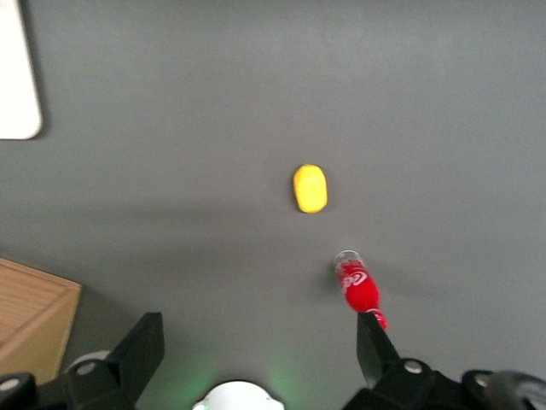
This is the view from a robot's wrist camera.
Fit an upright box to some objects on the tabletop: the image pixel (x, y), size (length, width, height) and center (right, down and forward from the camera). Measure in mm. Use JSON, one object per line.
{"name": "yellow oval object", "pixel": [310, 183], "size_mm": [76, 51, 42], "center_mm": [60, -29, 542]}

